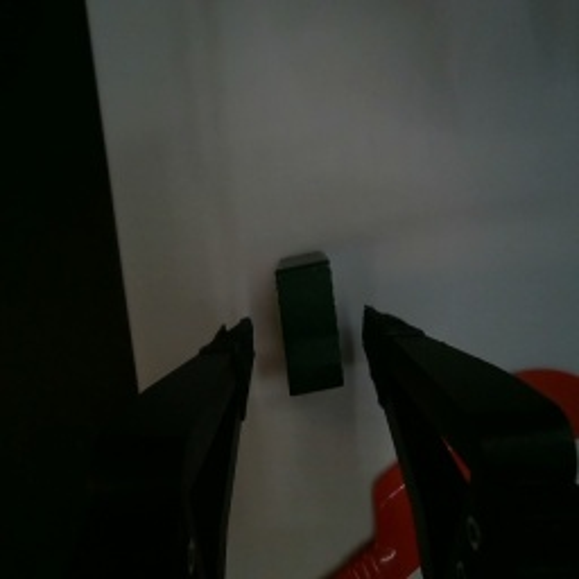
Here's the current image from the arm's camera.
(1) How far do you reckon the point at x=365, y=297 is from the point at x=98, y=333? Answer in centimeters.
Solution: 12.7
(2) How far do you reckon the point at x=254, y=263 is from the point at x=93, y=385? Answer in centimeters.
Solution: 9.0
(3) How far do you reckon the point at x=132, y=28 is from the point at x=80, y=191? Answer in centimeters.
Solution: 5.9
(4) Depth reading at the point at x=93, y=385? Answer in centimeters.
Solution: 16.9
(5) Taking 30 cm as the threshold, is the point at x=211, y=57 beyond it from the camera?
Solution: No.
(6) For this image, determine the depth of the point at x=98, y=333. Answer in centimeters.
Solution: 16.8
